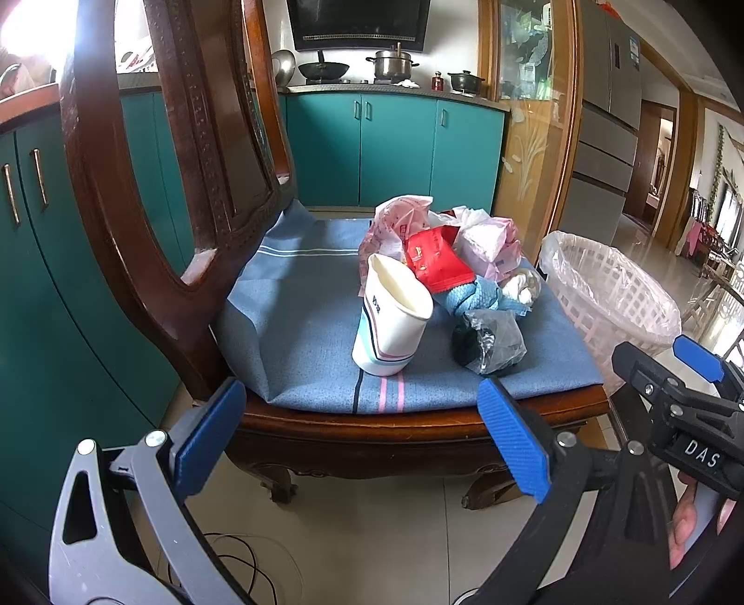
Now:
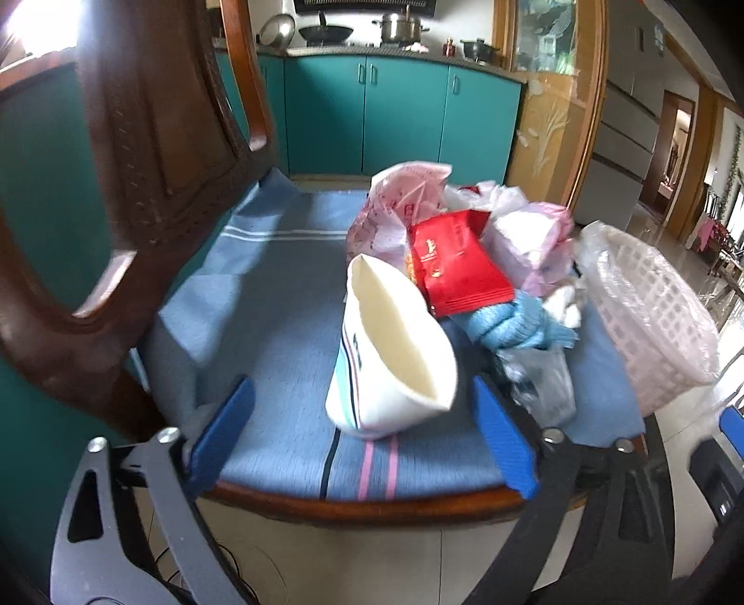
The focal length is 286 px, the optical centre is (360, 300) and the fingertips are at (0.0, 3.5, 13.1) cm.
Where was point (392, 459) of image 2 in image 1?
[400, 386]
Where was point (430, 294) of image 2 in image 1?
[419, 280]
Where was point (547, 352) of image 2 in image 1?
[500, 312]
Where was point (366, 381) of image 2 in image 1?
[383, 318]
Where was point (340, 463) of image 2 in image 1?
[365, 386]
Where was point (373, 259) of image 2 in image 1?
[383, 256]
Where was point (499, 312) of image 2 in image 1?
[465, 289]
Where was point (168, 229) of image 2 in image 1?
[234, 239]
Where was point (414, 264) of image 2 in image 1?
[408, 263]
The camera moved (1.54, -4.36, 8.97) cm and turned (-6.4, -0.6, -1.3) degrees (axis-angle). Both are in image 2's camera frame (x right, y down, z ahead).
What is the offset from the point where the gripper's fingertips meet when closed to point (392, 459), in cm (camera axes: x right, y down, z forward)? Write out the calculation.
Match in image 1: (400, 386)
Lens distortion: too large to triangulate
Estimated depth ~ 14.0 cm
Right of the camera ~ 1.8 cm
Down from the camera ~ 8.8 cm
From the fingertips = (right, down, depth) - fingertips = (1.8, 8.8, 14.0) - (0.0, 3.5, 13.1) = (1.8, 5.3, 0.9) cm
Would closing now pinch that exact spot? no
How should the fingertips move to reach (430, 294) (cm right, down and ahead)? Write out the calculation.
Match in image 1: (419, 280)
Lens distortion: small
With the camera's turn undone = (419, 280) rotated by (6.4, 0.6, 1.3) degrees = (424, 249)
Disparity in y = 249 - 294 = -45 px
Pixels from centre = 249 - 300 = -51 px
Depth = (focal length * move down - pixels from centre * move ahead) / disparity = (286 * (-4.36) - (-51) * 8.97) / (-45) = (-1246.96 - (-457.47)) / (-45) = -789.49 / (-45) = 17.5 cm
Right of the camera = (x - centre x) * depth / focal length = (430 - 360) * 17.5 / 286 = 4.3 cm
Down from the camera = (y - centre y) * depth / focal length = (294 - 300) * 17.5 / 286 = -0.4 cm
From the fingertips = (right, down, depth) - fingertips = (4.3, -0.4, 17.5) - (0.0, 3.5, 13.1) = (4.3, -3.9, 4.4) cm
Would closing now pinch that exact spot? no
